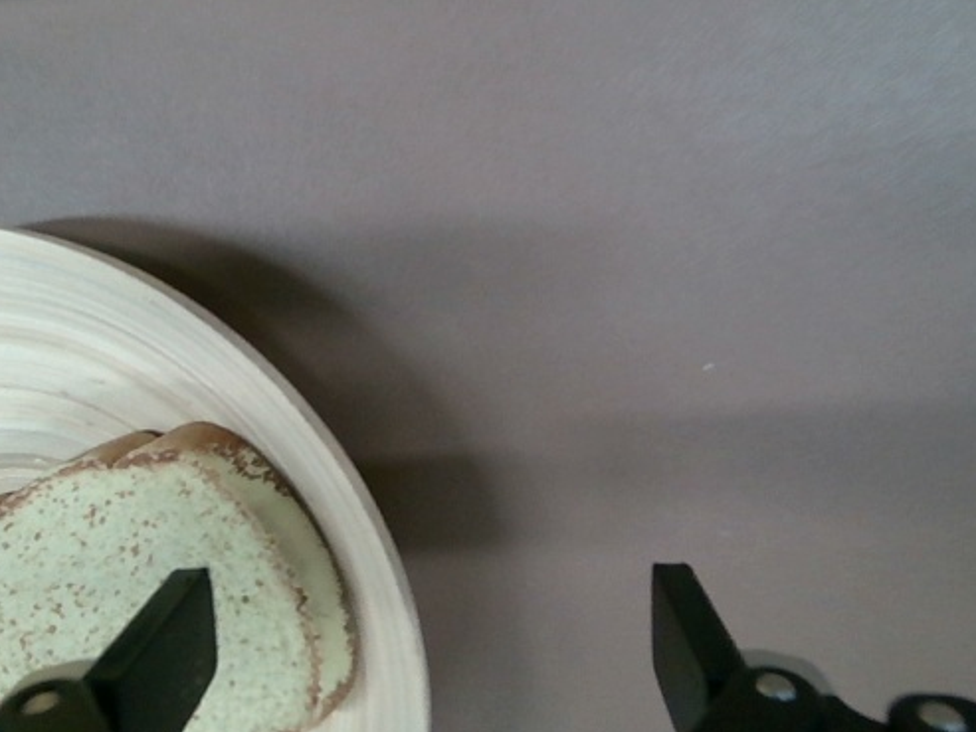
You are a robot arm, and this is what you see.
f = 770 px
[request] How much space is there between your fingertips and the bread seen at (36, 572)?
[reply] Something like 15.3 cm.
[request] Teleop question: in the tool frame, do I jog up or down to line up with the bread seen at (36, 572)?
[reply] Go down.
